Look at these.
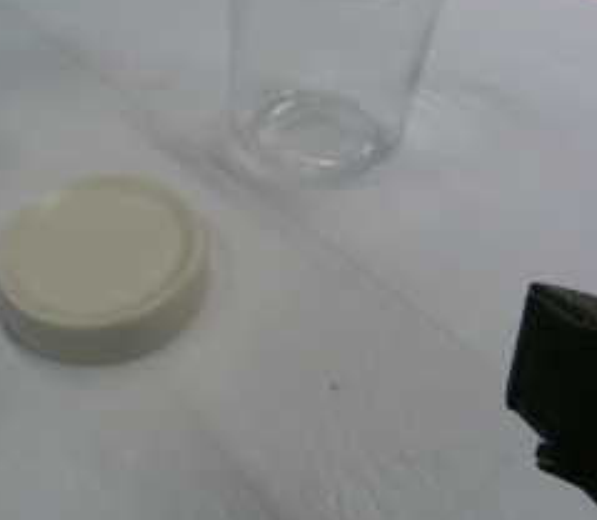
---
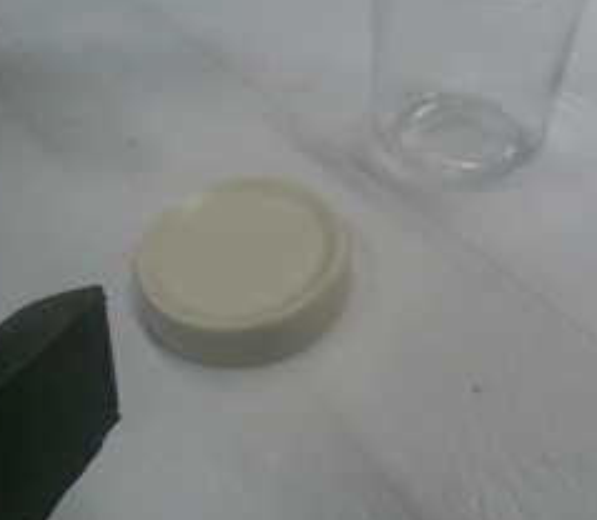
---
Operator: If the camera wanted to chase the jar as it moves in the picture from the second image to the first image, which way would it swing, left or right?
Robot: left
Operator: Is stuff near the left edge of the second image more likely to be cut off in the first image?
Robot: yes
